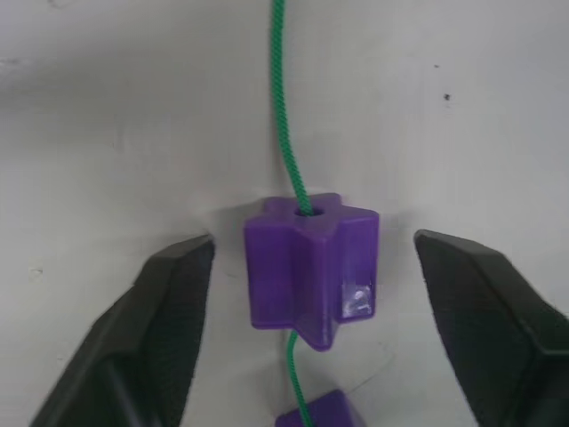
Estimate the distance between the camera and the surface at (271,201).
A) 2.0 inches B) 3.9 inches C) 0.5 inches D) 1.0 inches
B)
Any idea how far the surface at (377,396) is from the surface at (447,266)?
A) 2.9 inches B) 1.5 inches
A)
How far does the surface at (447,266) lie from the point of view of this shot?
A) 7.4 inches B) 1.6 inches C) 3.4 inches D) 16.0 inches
C)
